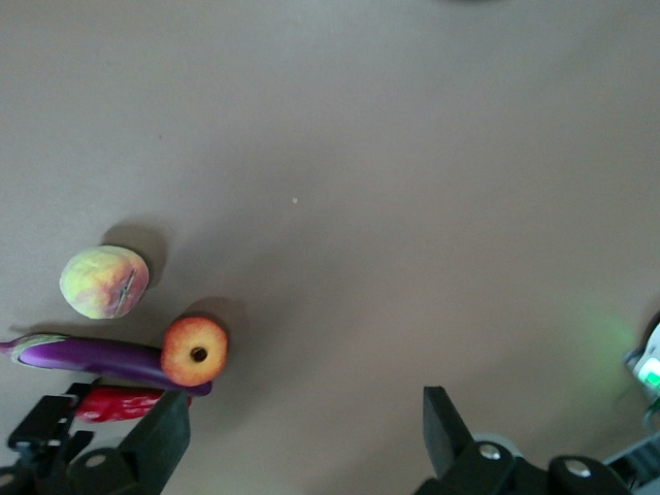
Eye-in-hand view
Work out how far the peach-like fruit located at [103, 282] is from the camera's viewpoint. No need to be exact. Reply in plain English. The depth at the peach-like fruit located at [103, 282] is 15 inches.
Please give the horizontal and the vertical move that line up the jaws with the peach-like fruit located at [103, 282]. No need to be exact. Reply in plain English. The sideways and vertical offset from the gripper's axis to the peach-like fruit located at [103, 282] is 8 inches left and 0 inches up.
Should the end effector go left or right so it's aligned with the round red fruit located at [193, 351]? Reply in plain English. Horizontally, the round red fruit located at [193, 351] is offset from the gripper to the left.
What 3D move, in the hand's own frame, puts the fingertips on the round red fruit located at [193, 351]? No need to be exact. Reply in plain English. Measured from the fingertips in the gripper's own frame, the round red fruit located at [193, 351] lies 5 inches left, 3 inches down and 10 inches forward.
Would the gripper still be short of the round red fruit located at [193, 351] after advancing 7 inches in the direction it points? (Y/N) Y
